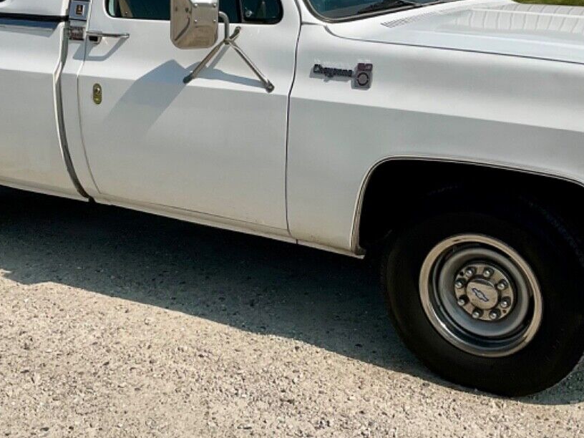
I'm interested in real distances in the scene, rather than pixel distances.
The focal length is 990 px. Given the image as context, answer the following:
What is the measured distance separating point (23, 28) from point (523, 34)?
245 cm

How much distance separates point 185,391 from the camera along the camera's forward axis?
13.2ft

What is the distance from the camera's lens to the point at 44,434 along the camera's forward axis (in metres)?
3.72

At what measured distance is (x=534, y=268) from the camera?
3.69 m

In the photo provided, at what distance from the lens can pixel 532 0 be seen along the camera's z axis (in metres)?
14.7

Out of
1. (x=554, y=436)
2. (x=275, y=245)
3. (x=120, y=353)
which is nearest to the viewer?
(x=554, y=436)

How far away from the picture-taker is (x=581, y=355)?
3.75m

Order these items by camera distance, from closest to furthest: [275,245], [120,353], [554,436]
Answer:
[554,436] → [120,353] → [275,245]

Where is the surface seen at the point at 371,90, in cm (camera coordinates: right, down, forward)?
(31, -51, 387)

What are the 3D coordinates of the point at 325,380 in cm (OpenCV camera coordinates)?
(14, 66, 410)

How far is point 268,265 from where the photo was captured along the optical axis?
5.45 metres

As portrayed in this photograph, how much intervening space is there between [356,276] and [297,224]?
1.16 m

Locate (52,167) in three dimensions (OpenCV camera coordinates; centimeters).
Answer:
(-120, -26, 491)

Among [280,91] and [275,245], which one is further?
[275,245]

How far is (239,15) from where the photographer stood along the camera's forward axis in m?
4.23

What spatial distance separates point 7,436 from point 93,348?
0.78 m

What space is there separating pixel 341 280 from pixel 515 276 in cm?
156

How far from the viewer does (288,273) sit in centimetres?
533

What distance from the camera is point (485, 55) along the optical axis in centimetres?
364

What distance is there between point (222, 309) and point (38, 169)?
3.87ft

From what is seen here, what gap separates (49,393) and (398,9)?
87.1 inches

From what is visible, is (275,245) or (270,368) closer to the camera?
(270,368)
